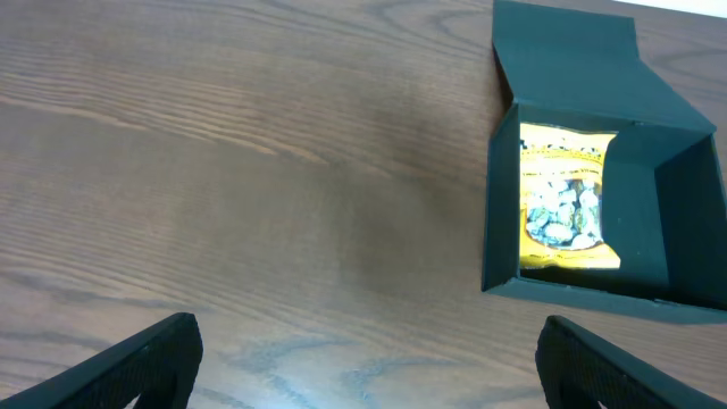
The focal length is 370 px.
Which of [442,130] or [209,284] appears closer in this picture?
[209,284]

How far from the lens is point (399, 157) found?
1.415ft

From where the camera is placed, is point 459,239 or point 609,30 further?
point 609,30

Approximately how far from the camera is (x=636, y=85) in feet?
1.40

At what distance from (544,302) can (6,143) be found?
624mm

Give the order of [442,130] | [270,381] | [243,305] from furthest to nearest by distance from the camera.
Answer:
[442,130]
[243,305]
[270,381]

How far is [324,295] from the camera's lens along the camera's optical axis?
372 mm

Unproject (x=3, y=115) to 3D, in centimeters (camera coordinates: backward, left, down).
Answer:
(-43.6, 43.2, -10.7)

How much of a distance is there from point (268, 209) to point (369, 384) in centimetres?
20.5

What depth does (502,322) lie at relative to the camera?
1.209 feet

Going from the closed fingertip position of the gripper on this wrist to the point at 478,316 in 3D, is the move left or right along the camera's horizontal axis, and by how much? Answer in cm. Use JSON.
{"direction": "right", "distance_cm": 11.3}

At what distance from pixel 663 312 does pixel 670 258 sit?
0.290ft

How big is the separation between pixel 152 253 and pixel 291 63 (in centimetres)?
28.2

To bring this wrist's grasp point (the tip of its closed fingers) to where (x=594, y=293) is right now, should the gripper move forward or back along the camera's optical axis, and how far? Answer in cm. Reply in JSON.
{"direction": "forward", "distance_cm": 20.3}

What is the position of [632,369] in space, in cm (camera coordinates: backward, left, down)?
(-6.6, -4.8, 3.0)

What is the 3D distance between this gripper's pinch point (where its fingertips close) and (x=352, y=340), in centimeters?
28.1

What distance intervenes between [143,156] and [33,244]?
140mm

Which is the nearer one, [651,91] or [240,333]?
[240,333]

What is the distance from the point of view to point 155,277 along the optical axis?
0.37m

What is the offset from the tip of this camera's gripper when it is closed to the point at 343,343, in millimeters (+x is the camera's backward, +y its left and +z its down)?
(-262, 21, 101)

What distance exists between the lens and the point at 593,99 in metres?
0.39

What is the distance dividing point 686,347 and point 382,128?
38.9 centimetres

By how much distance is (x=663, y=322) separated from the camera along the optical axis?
37.1cm

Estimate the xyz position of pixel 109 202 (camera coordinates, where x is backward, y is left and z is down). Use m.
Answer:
(-0.400, 0.282, -0.002)

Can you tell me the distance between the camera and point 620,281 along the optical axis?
1.267 feet

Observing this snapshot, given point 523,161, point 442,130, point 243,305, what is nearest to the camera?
point 243,305

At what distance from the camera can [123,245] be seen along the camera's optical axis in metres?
0.38
